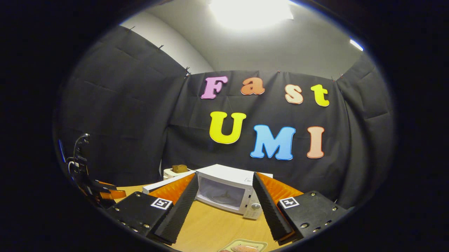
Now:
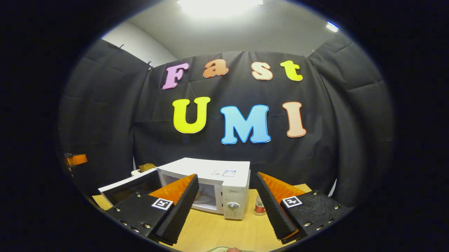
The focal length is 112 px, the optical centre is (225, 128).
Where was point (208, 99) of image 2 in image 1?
[244, 116]
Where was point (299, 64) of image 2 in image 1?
[327, 89]
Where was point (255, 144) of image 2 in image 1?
[279, 161]
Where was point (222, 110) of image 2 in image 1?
[255, 127]
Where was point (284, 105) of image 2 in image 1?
[309, 129]
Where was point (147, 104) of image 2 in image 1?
[184, 110]
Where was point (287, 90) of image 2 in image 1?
[313, 115]
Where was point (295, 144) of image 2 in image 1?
[312, 164]
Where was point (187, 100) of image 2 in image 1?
[224, 113]
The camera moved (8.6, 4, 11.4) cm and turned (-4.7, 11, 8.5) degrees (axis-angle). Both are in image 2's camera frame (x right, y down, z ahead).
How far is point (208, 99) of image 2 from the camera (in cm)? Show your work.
Same point in image 1: (244, 116)
Lens distortion: too large to triangulate
Depth ~ 81.7 cm
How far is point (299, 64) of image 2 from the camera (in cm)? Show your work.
Same point in image 1: (327, 89)
Lens distortion: too large to triangulate
Depth ~ 71.2 cm
